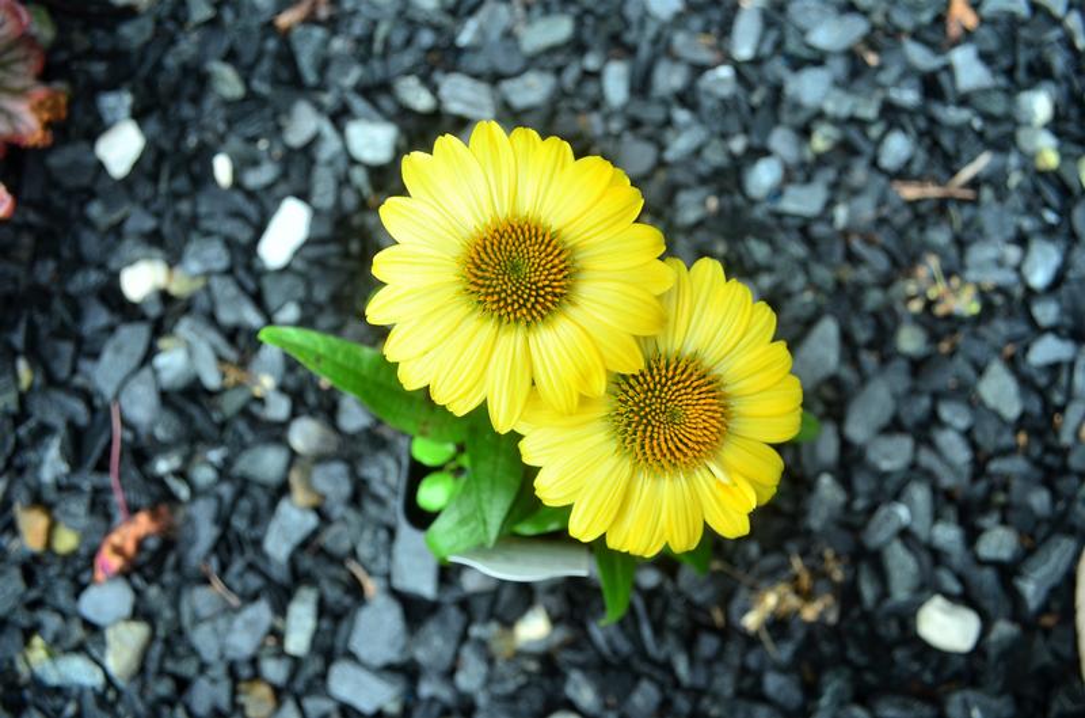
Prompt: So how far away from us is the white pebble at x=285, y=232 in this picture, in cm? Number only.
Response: 60.6

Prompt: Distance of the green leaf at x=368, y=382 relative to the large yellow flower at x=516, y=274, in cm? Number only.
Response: 7.1

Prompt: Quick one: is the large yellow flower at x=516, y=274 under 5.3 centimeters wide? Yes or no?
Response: No.

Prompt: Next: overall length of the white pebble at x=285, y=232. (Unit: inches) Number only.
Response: 1.1

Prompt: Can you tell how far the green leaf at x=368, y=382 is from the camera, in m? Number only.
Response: 0.485

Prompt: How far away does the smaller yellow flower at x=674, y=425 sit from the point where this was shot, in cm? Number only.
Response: 45.0

